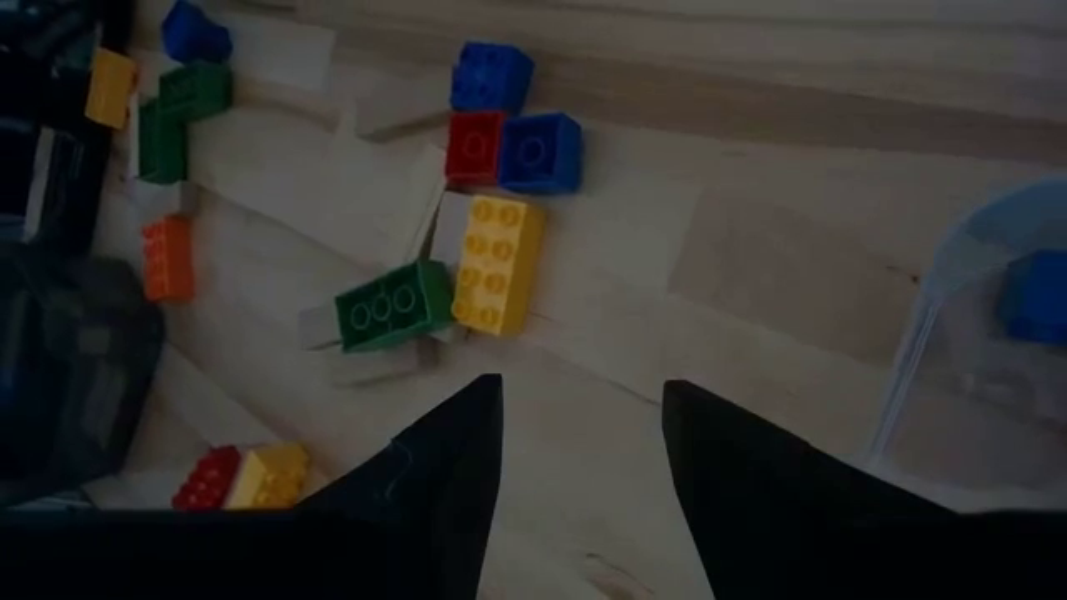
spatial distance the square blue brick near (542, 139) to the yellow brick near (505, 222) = 4.1 cm.
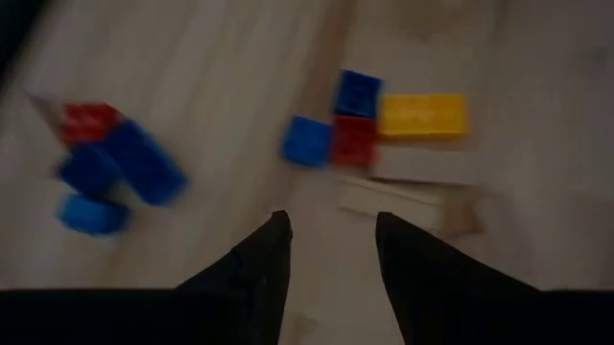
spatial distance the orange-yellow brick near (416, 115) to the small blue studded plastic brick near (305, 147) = 8.7 cm.
